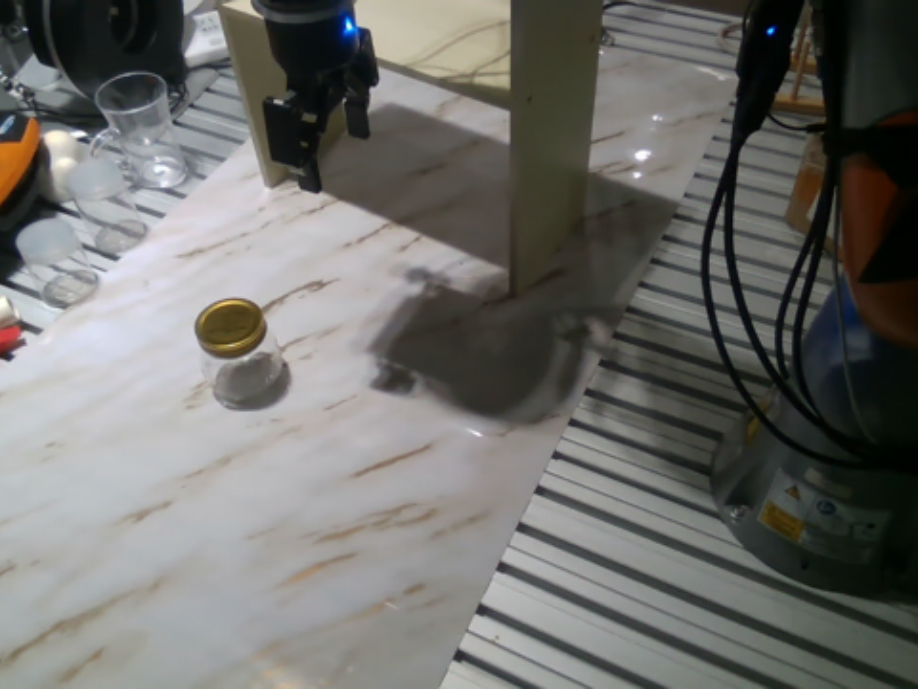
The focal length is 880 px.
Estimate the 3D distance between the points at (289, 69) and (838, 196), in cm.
44.4
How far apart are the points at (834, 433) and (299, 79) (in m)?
0.514
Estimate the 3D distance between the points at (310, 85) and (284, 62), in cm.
2.8
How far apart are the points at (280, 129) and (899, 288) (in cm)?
48.9
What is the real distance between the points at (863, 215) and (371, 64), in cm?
48.0
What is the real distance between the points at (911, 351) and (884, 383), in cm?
15.0
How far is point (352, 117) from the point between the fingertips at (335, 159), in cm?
4.7
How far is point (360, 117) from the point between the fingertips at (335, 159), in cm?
4.8
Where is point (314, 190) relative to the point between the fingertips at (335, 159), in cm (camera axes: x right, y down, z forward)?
-1.5, 3.5, -3.2
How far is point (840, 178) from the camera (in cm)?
51.7
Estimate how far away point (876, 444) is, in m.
0.660
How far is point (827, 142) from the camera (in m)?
0.530
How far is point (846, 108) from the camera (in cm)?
50.3
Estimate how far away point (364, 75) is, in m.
0.838
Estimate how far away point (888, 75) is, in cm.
47.6
